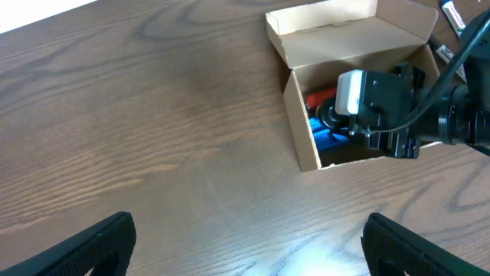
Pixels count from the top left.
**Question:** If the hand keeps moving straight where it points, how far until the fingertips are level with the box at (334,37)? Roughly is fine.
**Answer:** 35 centimetres

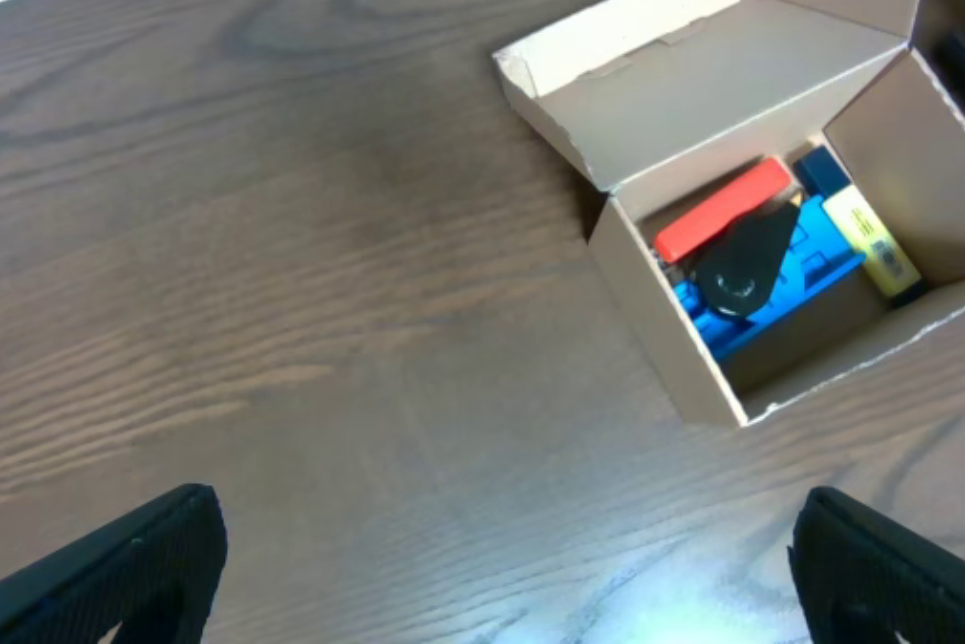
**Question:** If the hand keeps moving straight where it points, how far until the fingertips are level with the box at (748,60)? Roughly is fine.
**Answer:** 33 centimetres

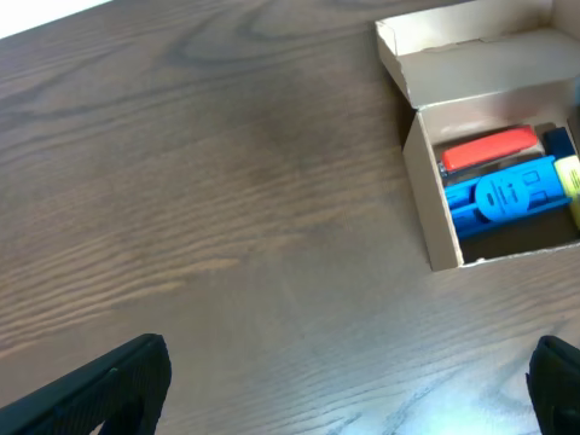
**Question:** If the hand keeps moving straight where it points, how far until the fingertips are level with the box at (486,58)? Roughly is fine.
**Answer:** 35 centimetres

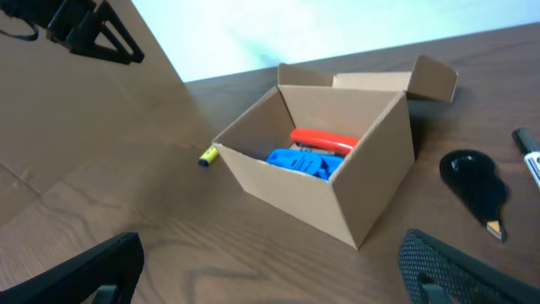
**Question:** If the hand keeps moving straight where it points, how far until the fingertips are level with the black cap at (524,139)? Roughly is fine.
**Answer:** 18 centimetres

